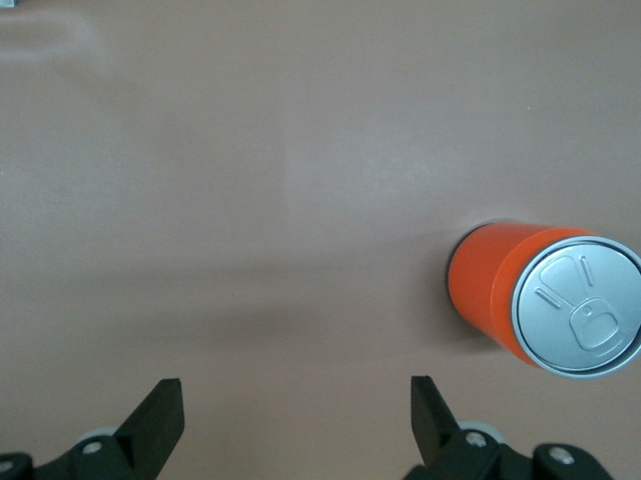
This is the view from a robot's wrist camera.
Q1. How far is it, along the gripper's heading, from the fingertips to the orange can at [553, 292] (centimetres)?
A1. 26.7 centimetres

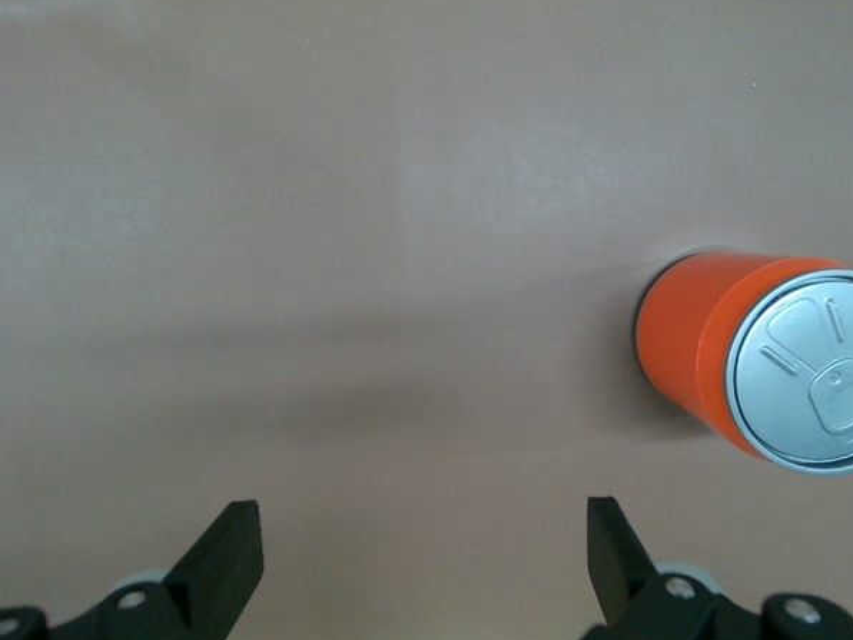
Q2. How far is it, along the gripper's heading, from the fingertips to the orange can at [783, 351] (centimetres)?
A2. 26.6 centimetres

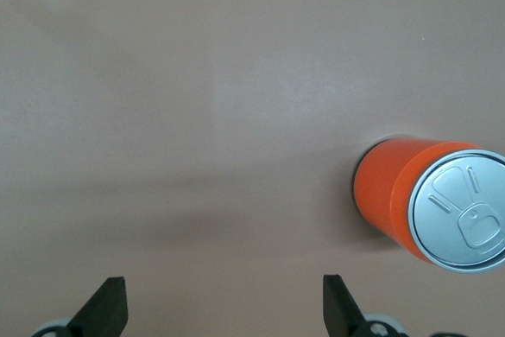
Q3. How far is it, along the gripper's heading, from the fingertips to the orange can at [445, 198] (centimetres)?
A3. 26.6 centimetres

